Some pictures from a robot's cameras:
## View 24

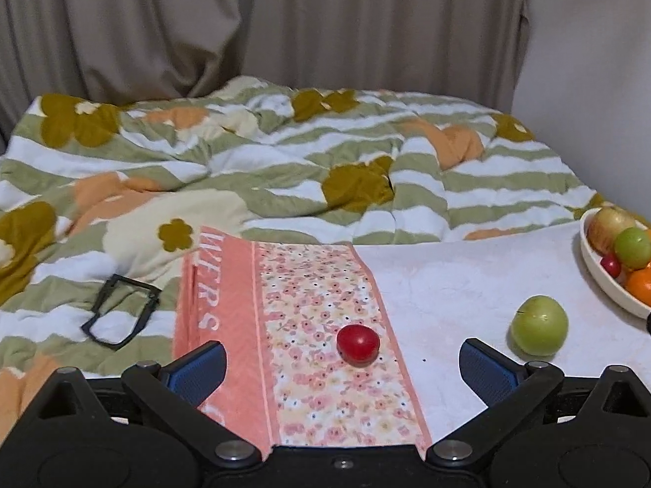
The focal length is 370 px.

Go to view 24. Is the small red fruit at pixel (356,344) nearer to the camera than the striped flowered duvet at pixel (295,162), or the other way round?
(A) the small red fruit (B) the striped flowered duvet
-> A
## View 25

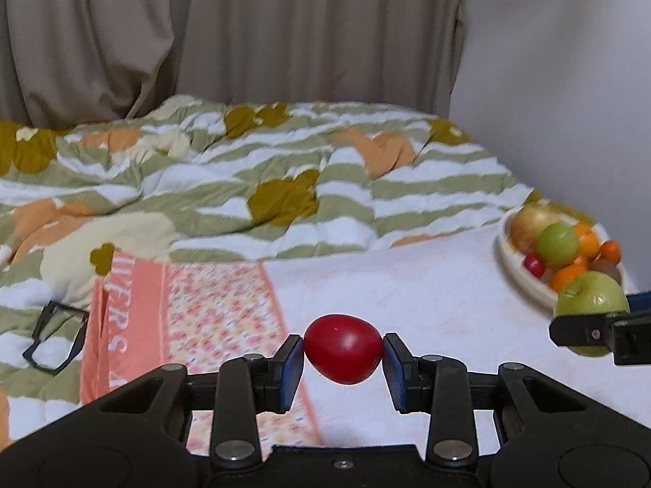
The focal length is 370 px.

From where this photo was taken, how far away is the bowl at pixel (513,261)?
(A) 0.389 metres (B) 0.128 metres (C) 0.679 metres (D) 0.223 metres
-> A
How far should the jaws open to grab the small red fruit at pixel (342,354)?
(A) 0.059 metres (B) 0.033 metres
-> B
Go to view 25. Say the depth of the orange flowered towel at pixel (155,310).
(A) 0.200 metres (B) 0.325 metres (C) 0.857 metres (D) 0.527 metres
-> B
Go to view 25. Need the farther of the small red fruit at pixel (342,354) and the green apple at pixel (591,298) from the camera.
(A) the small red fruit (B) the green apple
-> B
